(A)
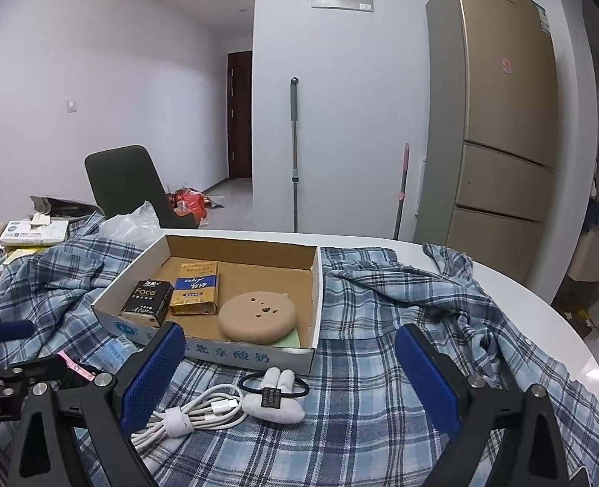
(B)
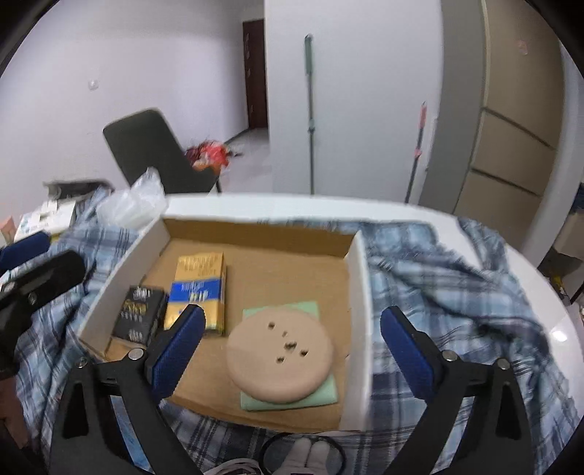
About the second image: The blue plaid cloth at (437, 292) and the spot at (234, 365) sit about 20.5 cm from each other.
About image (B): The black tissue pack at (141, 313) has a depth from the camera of 16.9 cm.
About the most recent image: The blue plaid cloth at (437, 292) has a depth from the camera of 19.5 cm.
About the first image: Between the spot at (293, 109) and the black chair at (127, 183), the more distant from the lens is the spot at (293, 109).
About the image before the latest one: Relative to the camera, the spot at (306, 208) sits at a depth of 147.0 cm.
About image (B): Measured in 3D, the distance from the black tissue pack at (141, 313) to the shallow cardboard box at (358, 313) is 19.7 cm.
